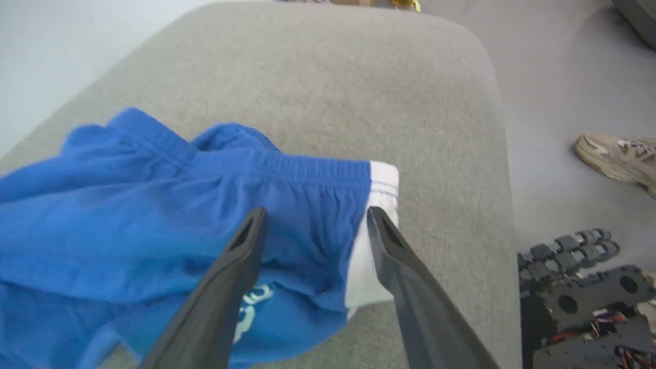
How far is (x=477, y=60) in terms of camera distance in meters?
0.29

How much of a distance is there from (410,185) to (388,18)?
268 mm

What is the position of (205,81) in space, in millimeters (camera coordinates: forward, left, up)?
(266, 129, 103)

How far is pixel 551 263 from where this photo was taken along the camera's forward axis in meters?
0.25

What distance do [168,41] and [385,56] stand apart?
30.6 cm

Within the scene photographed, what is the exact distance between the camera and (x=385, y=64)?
0.28m

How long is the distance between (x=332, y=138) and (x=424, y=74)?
0.454ft

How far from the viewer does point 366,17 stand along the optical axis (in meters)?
0.34

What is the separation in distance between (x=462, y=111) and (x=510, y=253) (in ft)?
0.45

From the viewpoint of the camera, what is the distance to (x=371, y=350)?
131 mm

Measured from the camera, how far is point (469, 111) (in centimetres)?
24.0

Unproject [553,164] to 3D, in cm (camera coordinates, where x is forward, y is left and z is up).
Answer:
(65.1, -60.4, 3.6)

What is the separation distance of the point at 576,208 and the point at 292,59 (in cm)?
73.2

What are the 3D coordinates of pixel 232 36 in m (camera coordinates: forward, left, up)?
(0.331, 0.126, 0.189)

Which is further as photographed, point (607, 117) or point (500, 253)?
point (607, 117)

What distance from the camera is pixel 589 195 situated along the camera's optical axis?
594 millimetres

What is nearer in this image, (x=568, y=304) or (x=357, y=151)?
(x=357, y=151)

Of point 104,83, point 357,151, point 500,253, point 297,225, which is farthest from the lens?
point 104,83

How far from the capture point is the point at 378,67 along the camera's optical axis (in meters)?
0.27

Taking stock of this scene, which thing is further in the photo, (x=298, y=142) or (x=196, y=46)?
(x=196, y=46)

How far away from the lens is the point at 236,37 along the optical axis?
32.6cm

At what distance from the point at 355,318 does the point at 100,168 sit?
16.0cm

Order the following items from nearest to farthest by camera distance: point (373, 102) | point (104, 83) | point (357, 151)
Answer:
point (357, 151)
point (373, 102)
point (104, 83)
